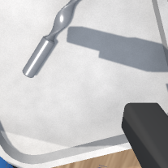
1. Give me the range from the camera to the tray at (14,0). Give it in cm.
It's about 23.9 centimeters away.
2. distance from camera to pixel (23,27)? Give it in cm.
Around 24.7 centimeters.
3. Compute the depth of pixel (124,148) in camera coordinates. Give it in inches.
Depth: 10.9 inches.
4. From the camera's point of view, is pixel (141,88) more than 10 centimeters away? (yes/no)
Yes.
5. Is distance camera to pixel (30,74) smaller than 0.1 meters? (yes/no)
No.
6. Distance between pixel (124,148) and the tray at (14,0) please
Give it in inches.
~6.1 inches
